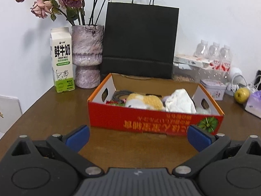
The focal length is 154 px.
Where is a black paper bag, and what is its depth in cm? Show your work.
Pixel: (139, 41)
Endpoints: (103, 38), (175, 47)
Span in the image = √((175 − 103)² + (47 − 38)²) = 73 px
Actual span ≈ 25.1 cm
Distance = focal length × actual span / span in the image = 154 × 25.1 / 73 = 53.0 cm
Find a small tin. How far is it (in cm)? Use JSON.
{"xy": [213, 88], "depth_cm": 55.4}
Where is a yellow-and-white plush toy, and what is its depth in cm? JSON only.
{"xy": [143, 101], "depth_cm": 39.3}
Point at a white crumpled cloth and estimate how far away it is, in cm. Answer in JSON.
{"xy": [180, 102], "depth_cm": 40.6}
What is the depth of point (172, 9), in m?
0.461
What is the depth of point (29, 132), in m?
0.299
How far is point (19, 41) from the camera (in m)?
0.587
